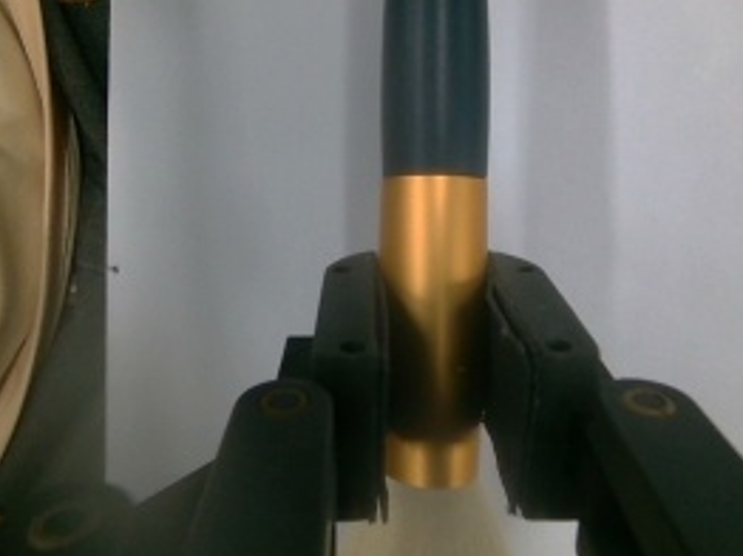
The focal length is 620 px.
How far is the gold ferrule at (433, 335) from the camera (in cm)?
8.0
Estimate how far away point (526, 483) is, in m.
0.069
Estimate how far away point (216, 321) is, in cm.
15.3
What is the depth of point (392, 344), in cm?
8.2
